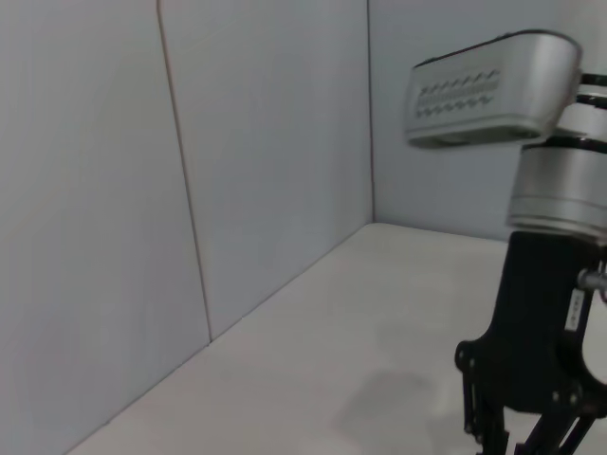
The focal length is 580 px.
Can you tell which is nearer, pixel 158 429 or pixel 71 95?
pixel 71 95

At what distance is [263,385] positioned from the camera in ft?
1.809

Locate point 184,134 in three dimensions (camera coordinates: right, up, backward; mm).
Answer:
(-102, 87, -524)

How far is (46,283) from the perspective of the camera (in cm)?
43.8

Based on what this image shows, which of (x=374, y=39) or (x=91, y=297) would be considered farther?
(x=374, y=39)

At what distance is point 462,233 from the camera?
81.3 cm

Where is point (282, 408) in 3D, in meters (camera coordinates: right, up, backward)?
(-0.013, -0.160, -0.520)

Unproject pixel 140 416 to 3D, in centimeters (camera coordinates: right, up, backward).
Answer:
(-14.0, -16.8, -52.4)

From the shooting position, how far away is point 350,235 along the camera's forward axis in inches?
32.80

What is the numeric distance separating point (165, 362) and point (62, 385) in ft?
0.371

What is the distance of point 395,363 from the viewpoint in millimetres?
566

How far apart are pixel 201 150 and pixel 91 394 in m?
0.237

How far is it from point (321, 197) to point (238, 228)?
166 millimetres

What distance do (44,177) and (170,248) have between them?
145mm

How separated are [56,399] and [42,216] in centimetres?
15.2

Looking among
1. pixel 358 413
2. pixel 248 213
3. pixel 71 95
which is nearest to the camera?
pixel 71 95

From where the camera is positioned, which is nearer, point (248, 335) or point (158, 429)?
point (158, 429)

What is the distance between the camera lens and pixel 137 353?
1.740 ft

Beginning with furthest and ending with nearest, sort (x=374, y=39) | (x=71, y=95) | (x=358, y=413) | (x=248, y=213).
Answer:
(x=374, y=39), (x=248, y=213), (x=358, y=413), (x=71, y=95)

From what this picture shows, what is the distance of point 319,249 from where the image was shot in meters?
0.767

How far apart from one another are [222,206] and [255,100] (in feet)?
0.377

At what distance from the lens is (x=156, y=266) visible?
1.733ft

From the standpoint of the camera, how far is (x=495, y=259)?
74.4 centimetres
